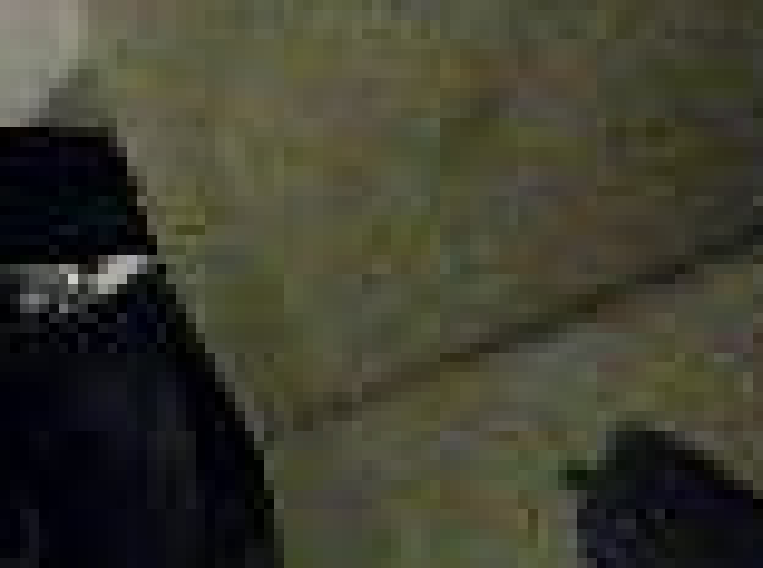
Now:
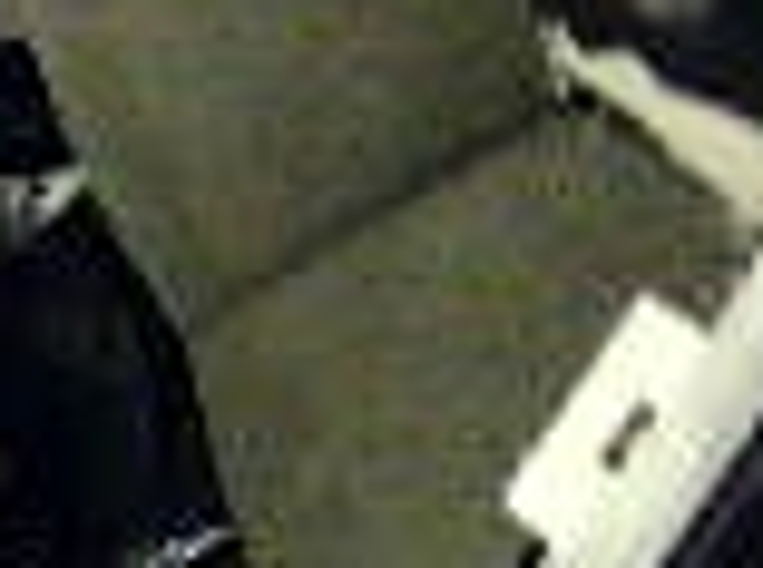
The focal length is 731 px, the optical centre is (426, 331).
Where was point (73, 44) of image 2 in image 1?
[165, 155]
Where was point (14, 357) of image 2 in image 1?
[53, 424]
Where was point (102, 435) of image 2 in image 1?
[140, 509]
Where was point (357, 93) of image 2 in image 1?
[460, 243]
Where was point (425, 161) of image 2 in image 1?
[523, 316]
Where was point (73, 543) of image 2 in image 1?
out of view
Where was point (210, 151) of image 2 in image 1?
[306, 280]
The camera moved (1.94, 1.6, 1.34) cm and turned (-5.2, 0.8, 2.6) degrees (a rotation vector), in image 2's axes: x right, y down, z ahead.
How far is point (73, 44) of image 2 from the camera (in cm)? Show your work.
In image 1: (165, 155)
Lens distortion: too large to triangulate
Estimated depth ≈ 20.5 cm
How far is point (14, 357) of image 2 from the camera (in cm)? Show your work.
In image 1: (53, 424)
Lens distortion: too large to triangulate
Estimated depth ≈ 47.7 cm
